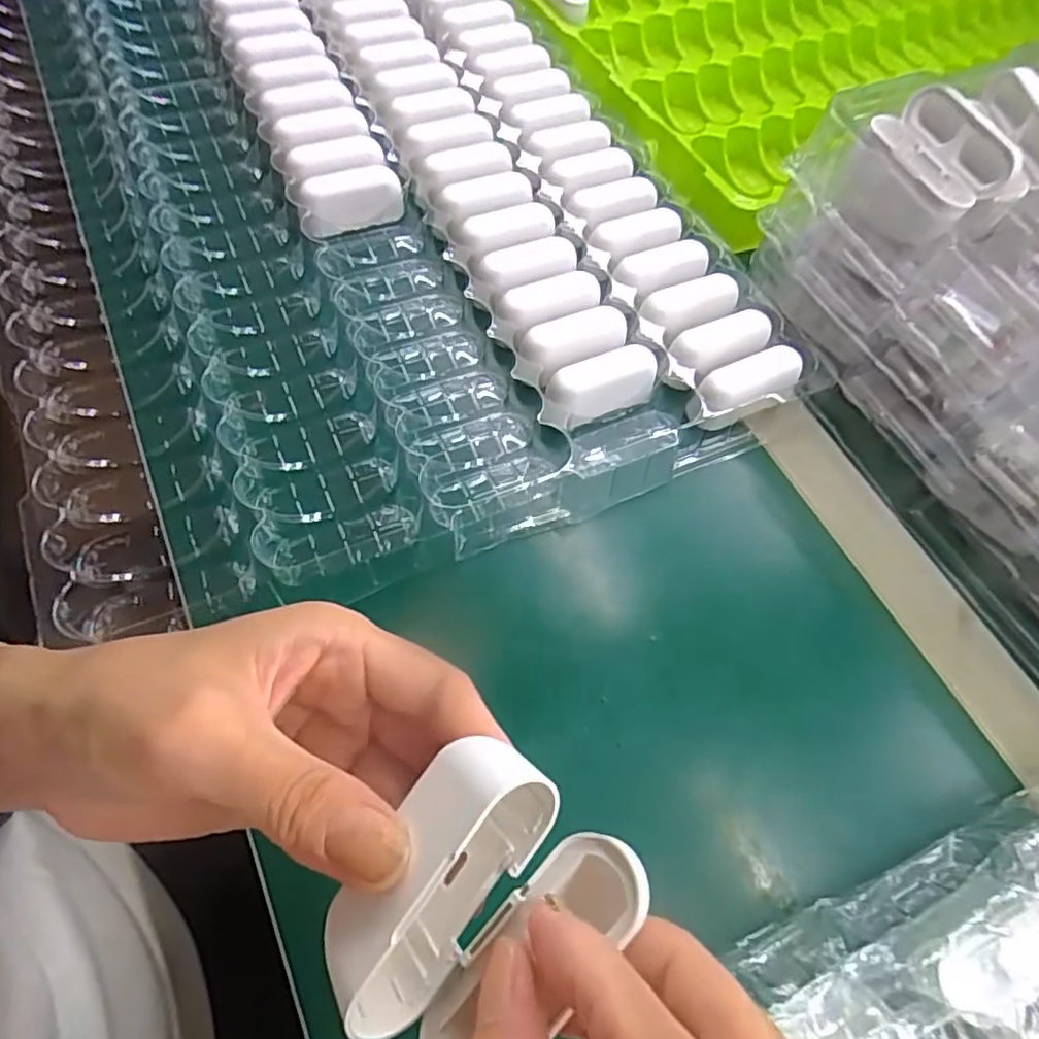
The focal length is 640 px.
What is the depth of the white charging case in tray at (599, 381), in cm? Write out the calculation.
Edge pixels: (543, 407), (658, 366)
True size ≈ 6.4 cm
Apparent size = sqrt((658 - 543)^2 + (407 - 366)^2) = 122 px
Depth = focal length * true size / apparent size = 640 * 6.4 / 122 = 33.6 cm
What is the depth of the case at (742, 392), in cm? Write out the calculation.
Edge pixels: (699, 406), (802, 364)
True size ≈ 5.9 cm
Apparent size = sqrt((802 - 699)^2 + (406 - 364)^2) = 111 px
Depth = focal length * true size / apparent size = 640 * 5.9 / 111 = 34.0 cm
